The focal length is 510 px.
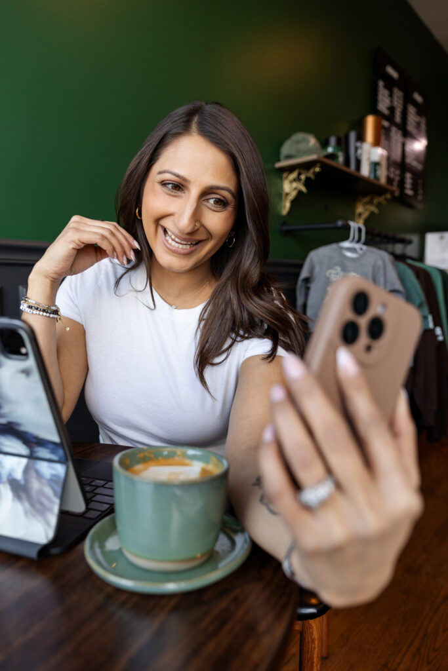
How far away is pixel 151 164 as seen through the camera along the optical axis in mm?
1277

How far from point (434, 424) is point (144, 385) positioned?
2177mm

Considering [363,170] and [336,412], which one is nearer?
[336,412]

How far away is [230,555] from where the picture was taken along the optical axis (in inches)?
22.6

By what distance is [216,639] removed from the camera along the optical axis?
18.4 inches

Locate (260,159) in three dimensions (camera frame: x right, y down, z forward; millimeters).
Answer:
(90, -431, 1247)

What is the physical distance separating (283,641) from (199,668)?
9 centimetres

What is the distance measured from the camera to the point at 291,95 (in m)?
2.86

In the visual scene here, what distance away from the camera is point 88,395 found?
130 centimetres

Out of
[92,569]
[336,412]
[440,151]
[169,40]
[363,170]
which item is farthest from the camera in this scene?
[440,151]

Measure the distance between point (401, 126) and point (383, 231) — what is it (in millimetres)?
896

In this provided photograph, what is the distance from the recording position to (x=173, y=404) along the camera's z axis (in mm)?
1224

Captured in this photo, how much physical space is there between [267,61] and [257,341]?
6.79 feet

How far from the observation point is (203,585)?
52 centimetres

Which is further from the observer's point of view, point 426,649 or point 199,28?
point 199,28

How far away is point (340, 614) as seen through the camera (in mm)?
1743

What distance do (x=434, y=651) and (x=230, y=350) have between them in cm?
121

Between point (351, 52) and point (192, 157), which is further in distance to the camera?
point (351, 52)

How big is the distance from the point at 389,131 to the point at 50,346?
3546 millimetres

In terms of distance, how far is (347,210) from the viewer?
11.7 feet

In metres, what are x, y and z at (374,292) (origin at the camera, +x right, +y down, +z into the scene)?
(0.13, -0.04, 0.42)

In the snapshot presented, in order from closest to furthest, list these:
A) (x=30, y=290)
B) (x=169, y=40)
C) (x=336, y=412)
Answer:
1. (x=336, y=412)
2. (x=30, y=290)
3. (x=169, y=40)

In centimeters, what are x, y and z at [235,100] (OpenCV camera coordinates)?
(6, -114, 246)
